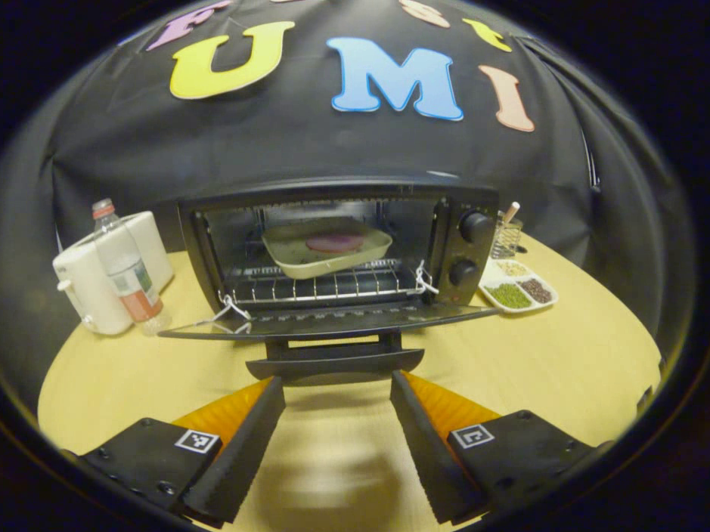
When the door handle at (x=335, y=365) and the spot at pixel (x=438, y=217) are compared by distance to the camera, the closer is the door handle at (x=335, y=365).
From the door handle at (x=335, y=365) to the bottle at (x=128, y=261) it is 32.3cm.
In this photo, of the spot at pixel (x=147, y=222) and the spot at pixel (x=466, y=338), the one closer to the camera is the spot at pixel (x=466, y=338).
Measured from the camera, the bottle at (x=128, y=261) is 22.6cm away.
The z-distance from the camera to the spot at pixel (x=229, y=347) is 27.8cm.
